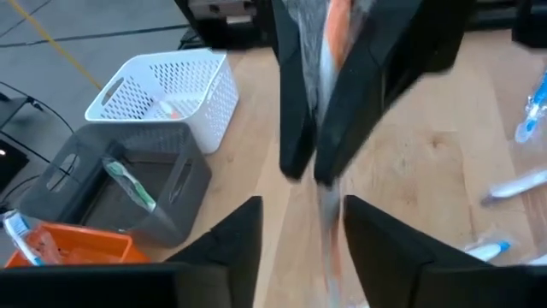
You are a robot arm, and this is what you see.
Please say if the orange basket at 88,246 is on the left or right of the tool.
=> left
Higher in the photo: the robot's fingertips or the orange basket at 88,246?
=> the robot's fingertips
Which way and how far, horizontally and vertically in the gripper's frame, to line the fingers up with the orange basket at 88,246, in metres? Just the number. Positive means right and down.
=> -0.242, 0.164
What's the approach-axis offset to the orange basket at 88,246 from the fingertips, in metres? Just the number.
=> 0.182
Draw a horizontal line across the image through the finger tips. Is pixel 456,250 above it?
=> no
